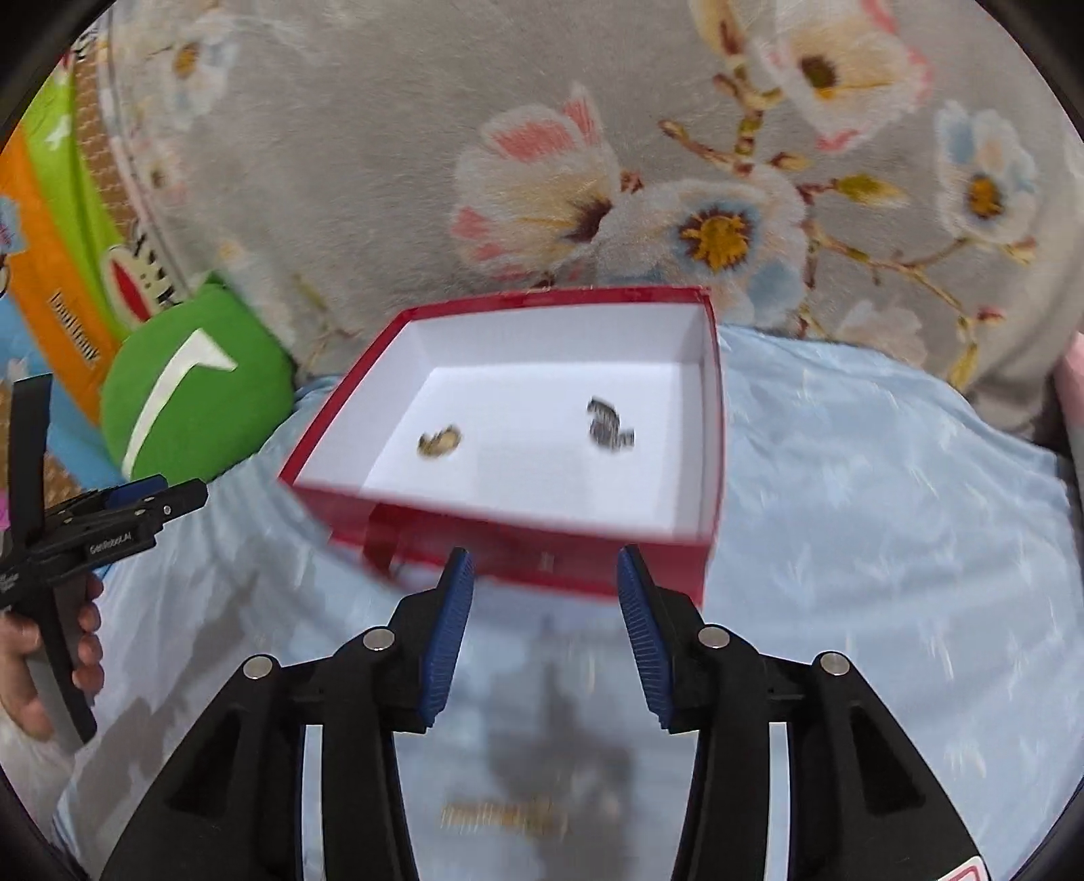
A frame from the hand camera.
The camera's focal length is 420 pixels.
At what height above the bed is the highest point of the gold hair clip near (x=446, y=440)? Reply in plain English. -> The top of the gold hair clip near (x=446, y=440) is 2.1 cm above the bed.
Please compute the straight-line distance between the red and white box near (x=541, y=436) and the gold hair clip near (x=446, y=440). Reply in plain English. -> The vector from the red and white box near (x=541, y=436) to the gold hair clip near (x=446, y=440) has a length of 9.4 cm.
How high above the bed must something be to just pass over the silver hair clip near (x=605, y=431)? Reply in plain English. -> The top of the silver hair clip near (x=605, y=431) is 3.1 cm above the bed.
